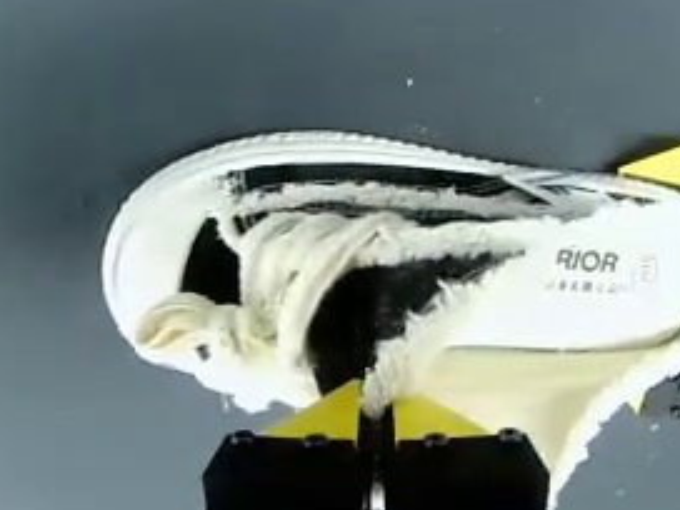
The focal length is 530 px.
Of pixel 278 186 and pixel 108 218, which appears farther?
pixel 108 218

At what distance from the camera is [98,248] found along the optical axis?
0.238 m

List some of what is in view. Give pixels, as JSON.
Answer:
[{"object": "fleecy tongue", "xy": [431, 338]}]

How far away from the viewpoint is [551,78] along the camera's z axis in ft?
0.660

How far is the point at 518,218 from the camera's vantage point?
0.173 meters

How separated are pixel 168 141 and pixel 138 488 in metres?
0.196

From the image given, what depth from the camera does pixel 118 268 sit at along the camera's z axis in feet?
0.671

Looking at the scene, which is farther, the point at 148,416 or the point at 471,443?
the point at 148,416

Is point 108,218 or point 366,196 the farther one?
point 108,218

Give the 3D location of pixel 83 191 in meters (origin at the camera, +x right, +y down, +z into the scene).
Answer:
(-0.124, -0.028, 0.232)

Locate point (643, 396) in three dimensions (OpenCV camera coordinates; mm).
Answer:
(129, 65, 197)

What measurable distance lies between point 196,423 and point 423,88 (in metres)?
0.194

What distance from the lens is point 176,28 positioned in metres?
0.211

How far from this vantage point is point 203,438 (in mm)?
255

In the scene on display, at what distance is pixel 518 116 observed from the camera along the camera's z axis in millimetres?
206

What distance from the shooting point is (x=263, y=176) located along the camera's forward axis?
0.210 meters

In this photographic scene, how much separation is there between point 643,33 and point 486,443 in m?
0.199

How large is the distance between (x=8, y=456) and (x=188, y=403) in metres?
0.156
